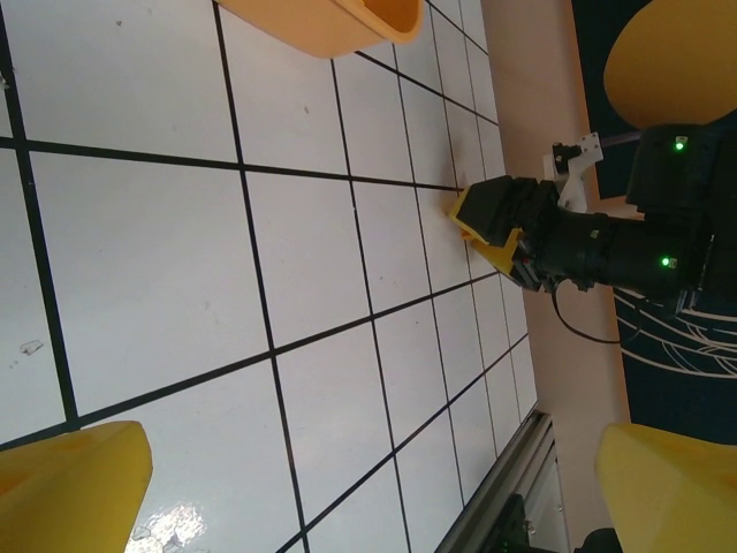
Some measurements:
Input: Tell me the distance from the camera to the spot at [20, 267]. (in metres)
Output: 0.153 meters
Input: Distance of the spot at [306, 432] relative to the spot at [309, 183] (metres)?
Output: 0.149 meters
Input: The spot at [379, 103] is how far from the camera (metres)?
Output: 0.368 meters
Input: depth from camera for the spot at [306, 432]
(in metres)
Output: 0.259 meters
Input: Tell me the distance from the viewpoint to the spot at [413, 529]. (in metres)
Output: 0.342 meters
Input: Is the distance from the camera to the spot at [688, 100] smaller than the distance from the camera to the spot at [309, 183]?
Output: no
Input: Between the spot at [196, 133] and the spot at [413, 529], how far is it (metres)?
Output: 0.310 meters
Input: how far is it the spot at [688, 100] to the spot at [20, 267]
(in metres)
Output: 0.710 meters
